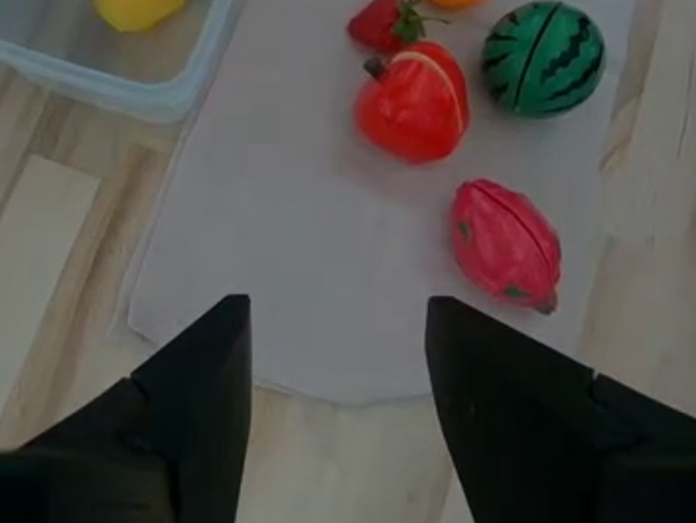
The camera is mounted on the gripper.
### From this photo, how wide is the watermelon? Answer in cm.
Around 6.0 cm across.

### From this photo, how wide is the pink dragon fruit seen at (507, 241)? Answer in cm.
Around 5.8 cm across.

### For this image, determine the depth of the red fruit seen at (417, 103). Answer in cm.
It's 32.4 cm away.

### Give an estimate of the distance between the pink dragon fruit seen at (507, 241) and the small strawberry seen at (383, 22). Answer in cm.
That's roughly 13.8 cm.

